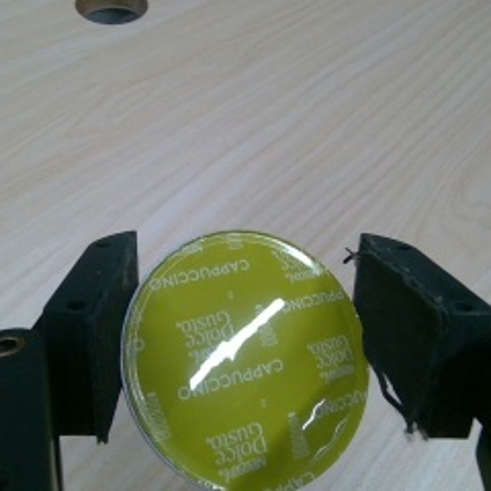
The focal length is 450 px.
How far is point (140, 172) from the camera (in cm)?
23.1
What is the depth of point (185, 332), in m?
0.077
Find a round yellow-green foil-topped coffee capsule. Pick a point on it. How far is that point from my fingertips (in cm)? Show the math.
Where the fingertips would meet: at (248, 275), depth ≈ 11.4 cm
Round yellow-green foil-topped coffee capsule: at (244, 363), depth ≈ 7.6 cm
Forward = object depth - fingertip depth = 7.6 - 11.4 = -3.8 cm
Right of the fingertips ≈ -0.4 cm
Down from the fingertips ≈ 1.3 cm
Total distance = √(forward² + right² + down²) = √((-3.8)² + (-0.4)² + 1.3²) = 4.0 cm
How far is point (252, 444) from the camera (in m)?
0.073
